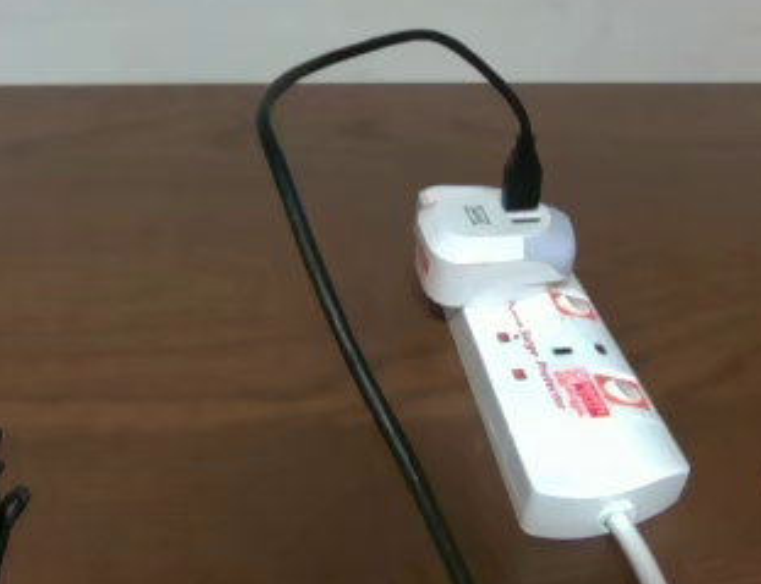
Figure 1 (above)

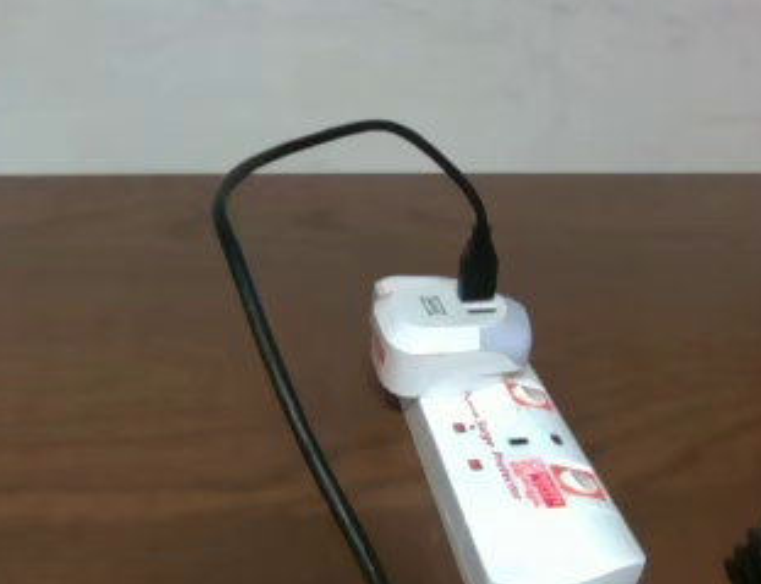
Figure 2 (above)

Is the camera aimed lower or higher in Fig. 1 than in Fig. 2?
lower
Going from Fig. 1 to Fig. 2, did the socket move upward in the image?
no
